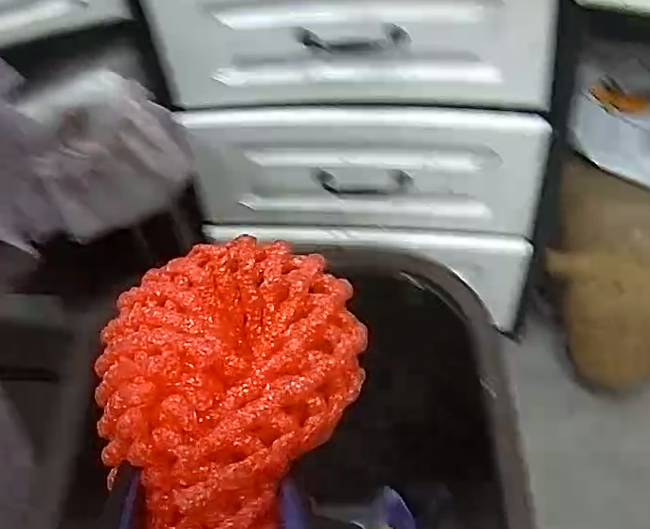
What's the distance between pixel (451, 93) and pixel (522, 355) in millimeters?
462 mm.
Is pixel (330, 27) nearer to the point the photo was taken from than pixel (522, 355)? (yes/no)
Yes.
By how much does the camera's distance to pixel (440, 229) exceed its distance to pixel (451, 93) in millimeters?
125 mm.
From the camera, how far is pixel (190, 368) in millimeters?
130 mm.
